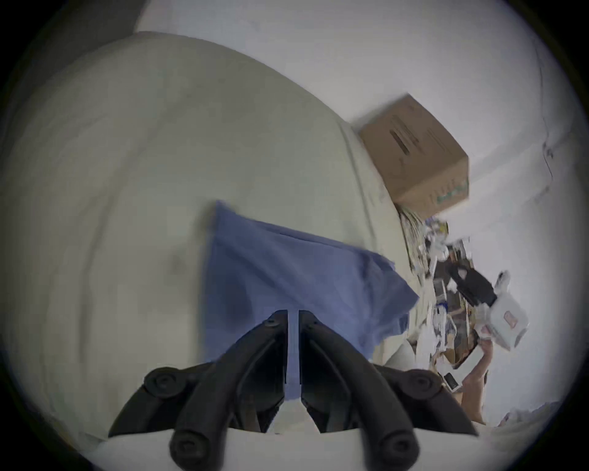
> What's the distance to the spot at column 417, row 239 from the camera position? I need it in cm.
about 71.4 cm
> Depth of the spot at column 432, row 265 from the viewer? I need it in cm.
about 76.0 cm
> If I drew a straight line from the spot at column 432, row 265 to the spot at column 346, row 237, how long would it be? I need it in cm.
about 79.8 cm
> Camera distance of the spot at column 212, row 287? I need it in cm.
about 14.5 cm
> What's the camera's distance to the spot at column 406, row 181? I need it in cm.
about 75.5 cm
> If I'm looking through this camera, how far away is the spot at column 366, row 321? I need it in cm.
about 26.9 cm
